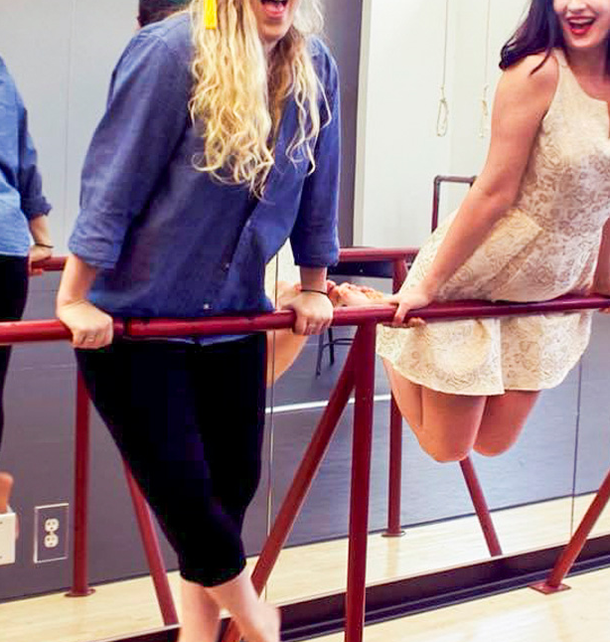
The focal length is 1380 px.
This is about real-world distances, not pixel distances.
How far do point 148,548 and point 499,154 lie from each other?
117cm

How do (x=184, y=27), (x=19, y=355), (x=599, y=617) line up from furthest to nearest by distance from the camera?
(x=599, y=617)
(x=19, y=355)
(x=184, y=27)

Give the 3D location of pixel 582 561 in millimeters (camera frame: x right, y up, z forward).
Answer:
(776, -673, 3870)

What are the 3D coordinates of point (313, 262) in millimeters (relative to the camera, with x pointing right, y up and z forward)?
(14, 98, 2317)

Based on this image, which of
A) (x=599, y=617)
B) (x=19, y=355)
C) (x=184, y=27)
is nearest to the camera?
(x=184, y=27)

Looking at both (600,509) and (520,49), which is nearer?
(520,49)

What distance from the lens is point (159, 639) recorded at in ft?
9.84

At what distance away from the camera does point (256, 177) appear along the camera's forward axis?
2.10 meters

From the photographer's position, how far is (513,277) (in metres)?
2.88

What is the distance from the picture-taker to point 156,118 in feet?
6.61

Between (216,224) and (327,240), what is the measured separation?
262mm

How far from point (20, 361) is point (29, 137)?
23.8 inches

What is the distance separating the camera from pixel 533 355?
3063 millimetres

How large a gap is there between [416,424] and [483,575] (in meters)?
0.69

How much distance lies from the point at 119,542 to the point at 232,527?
99 cm

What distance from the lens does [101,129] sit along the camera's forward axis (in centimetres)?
206

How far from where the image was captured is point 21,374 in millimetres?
2662

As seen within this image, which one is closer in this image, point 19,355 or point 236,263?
point 236,263

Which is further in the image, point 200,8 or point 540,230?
point 540,230

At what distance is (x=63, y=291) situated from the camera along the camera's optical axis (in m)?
2.12

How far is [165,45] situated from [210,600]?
87cm

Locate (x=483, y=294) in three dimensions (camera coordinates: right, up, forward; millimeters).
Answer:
(378, 56, 2924)

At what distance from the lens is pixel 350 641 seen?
266 cm
